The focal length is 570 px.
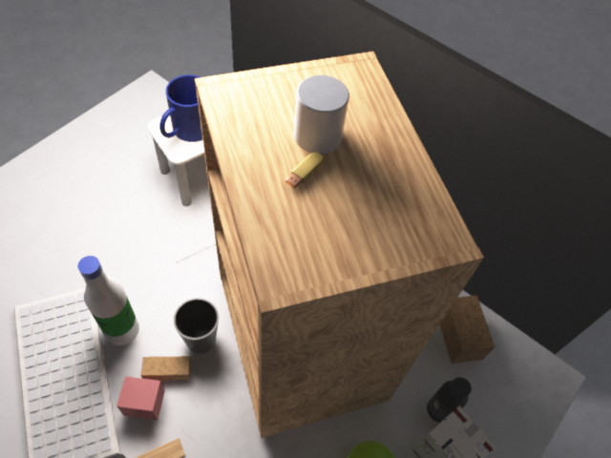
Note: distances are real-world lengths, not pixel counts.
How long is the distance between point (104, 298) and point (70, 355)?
0.173m

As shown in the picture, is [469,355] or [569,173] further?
[569,173]

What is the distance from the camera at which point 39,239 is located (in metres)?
1.079

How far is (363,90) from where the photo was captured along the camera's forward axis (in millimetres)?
670

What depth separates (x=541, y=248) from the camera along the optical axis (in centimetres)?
127.3

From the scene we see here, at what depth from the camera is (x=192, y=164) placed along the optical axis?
3.940ft

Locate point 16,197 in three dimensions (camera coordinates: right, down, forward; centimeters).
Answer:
(-57.3, -6.2, 112.6)

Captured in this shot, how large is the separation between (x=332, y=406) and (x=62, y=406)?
42.7 centimetres

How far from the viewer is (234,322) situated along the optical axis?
3.284 ft

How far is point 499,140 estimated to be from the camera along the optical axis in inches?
45.54

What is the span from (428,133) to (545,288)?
1.540 ft

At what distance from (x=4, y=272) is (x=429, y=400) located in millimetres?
792

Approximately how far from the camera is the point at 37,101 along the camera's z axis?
216.6 cm

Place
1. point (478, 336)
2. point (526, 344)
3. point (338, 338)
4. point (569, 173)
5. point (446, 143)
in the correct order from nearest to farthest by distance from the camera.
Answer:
1. point (338, 338)
2. point (478, 336)
3. point (526, 344)
4. point (569, 173)
5. point (446, 143)

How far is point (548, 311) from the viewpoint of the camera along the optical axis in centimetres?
139.5

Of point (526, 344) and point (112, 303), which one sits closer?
point (112, 303)

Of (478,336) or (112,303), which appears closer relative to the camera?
(112,303)

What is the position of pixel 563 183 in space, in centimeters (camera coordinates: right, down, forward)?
(51.0, -9.0, 112.0)

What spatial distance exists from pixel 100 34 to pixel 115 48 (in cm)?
10.8

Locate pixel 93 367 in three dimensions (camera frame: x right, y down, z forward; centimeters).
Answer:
(-35.0, 22.9, 93.5)

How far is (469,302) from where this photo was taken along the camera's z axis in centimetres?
99.6

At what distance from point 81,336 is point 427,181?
66.9 centimetres

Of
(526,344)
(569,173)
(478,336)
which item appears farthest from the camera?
(569,173)
